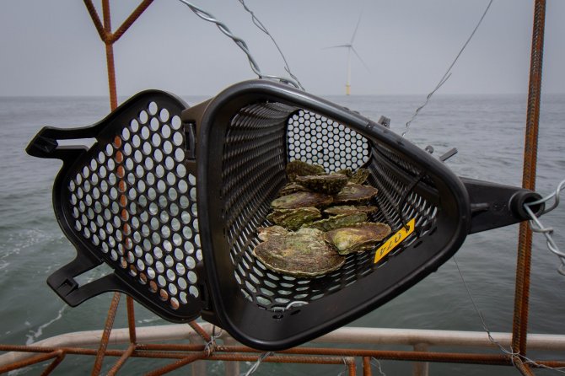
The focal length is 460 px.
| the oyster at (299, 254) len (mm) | 121 |
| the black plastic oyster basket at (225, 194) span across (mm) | 274 |
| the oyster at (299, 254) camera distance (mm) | 619 |
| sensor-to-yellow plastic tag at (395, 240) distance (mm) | 470 |
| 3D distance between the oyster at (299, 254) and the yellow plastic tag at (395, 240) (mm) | 179 |
